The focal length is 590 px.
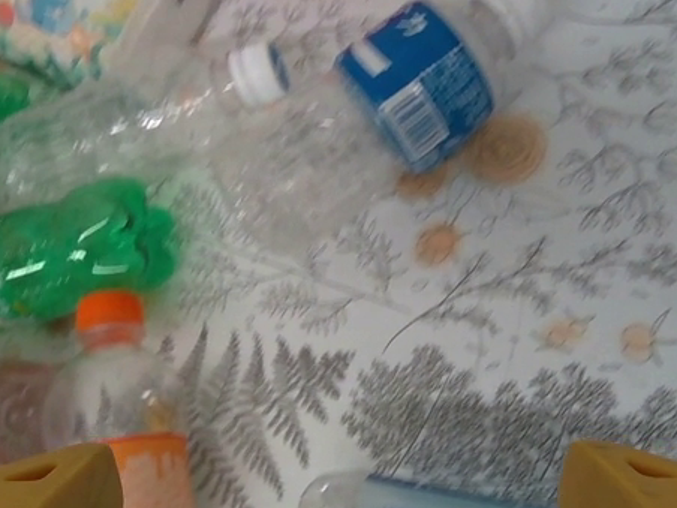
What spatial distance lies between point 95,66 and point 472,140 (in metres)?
0.21

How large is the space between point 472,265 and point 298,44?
17.2 cm

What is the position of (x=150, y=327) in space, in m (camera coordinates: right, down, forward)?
(-0.100, 0.039, 0.315)

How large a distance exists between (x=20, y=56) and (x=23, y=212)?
133mm

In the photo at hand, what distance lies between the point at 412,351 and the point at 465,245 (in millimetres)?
54

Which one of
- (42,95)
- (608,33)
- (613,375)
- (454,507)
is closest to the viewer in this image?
(454,507)

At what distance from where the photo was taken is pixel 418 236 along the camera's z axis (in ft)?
0.92

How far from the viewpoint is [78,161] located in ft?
1.00

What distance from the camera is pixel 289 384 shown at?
277 millimetres

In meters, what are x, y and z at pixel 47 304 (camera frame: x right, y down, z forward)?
(-0.145, 0.025, 0.292)

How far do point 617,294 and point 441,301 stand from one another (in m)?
0.07

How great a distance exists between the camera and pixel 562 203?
0.26 metres

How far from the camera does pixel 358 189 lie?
29.2cm

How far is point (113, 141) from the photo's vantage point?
30.1 cm

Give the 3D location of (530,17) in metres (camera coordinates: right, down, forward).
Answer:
(0.083, -0.102, 0.253)

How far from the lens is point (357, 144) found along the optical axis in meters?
0.26

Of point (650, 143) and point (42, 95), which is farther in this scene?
point (42, 95)

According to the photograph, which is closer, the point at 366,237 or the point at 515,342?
the point at 515,342

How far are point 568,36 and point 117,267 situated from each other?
0.804 feet

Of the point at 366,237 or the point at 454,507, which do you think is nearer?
the point at 454,507

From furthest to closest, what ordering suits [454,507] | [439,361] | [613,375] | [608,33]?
1. [608,33]
2. [439,361]
3. [613,375]
4. [454,507]

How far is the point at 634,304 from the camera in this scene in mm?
238

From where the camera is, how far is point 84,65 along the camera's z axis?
1.102 feet
